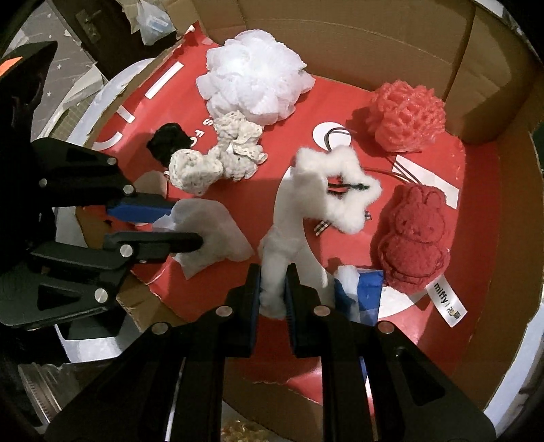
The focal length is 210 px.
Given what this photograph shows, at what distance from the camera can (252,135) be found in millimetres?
133

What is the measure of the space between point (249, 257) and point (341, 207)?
2.63 inches

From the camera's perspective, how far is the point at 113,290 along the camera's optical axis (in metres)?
0.08

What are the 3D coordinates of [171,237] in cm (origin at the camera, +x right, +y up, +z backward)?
(-5.5, -1.2, -10.8)

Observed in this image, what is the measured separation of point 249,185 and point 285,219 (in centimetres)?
3.9

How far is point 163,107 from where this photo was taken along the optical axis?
0.606 ft

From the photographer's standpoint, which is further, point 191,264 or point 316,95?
point 316,95

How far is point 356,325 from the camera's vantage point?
0.233ft

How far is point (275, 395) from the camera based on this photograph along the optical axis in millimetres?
90

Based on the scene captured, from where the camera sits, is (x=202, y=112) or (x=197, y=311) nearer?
(x=197, y=311)

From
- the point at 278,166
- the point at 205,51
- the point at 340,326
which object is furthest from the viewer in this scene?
the point at 205,51

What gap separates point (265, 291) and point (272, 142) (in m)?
0.12

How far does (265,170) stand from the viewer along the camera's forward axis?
0.511 ft

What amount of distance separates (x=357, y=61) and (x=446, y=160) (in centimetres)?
12.0

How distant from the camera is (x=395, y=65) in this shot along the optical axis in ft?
0.40

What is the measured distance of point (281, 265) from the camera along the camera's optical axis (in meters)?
0.11

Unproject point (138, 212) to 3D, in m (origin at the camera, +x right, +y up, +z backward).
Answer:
(-0.079, 0.003, -0.108)
